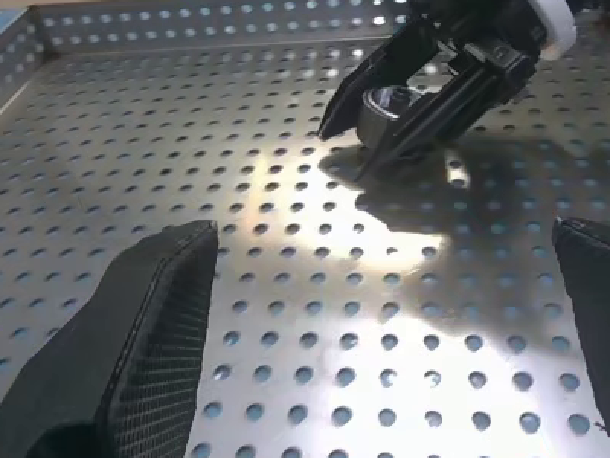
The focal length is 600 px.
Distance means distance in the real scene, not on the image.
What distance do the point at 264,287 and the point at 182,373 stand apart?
0.163m

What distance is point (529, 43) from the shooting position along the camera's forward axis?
0.242 meters

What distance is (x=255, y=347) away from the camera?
224mm

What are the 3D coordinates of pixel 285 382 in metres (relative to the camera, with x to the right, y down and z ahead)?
(-0.006, 0.053, 0.211)

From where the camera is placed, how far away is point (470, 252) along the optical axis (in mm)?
241

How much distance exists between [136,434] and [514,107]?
29.4cm

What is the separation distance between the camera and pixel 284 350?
22.1 centimetres

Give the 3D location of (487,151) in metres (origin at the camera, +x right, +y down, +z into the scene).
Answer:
(0.090, -0.038, 0.290)

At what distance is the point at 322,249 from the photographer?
258 mm

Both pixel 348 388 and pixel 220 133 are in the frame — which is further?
pixel 220 133

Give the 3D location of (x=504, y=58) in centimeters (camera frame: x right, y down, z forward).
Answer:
(8.3, -7.0, 24.1)

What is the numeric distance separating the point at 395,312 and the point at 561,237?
5.14 inches

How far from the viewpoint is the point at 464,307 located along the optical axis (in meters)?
0.222

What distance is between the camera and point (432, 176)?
0.924 feet

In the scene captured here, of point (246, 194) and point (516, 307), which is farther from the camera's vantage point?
point (246, 194)

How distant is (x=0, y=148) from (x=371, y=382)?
278mm

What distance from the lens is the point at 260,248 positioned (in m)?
0.263

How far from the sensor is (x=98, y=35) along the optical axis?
442mm

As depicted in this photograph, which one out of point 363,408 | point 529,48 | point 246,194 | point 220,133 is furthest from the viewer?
point 220,133

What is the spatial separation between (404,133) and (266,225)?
0.075m

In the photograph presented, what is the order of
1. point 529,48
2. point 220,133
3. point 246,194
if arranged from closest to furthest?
point 529,48, point 246,194, point 220,133

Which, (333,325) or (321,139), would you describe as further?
(321,139)

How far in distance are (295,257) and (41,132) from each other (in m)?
0.207
